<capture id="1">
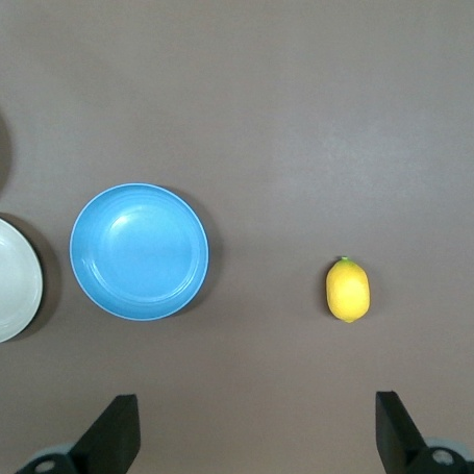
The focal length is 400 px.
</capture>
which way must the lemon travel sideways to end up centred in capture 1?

Left

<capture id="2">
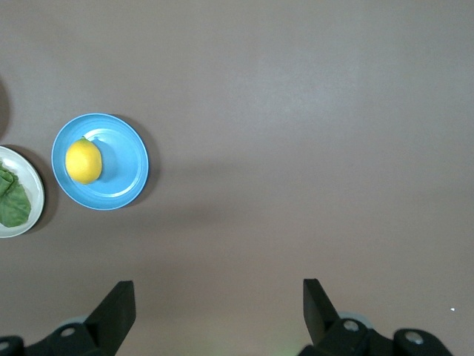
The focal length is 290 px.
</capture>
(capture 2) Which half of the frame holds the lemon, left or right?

Left

